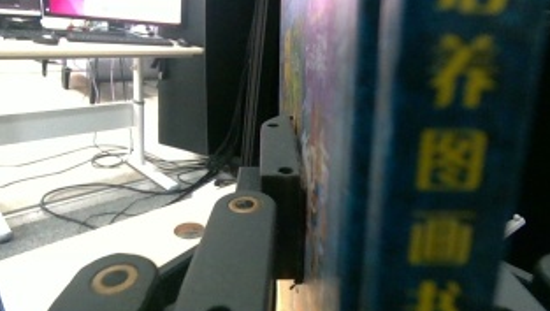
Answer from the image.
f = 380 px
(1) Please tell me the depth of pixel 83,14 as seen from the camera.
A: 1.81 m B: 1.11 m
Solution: A
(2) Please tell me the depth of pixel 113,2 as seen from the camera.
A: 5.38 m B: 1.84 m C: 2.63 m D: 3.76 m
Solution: B
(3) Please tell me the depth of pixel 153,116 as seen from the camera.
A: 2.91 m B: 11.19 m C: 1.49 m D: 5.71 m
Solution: A
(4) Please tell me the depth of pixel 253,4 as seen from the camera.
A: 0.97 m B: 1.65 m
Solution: B
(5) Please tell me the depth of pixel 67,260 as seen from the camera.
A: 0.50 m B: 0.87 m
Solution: A
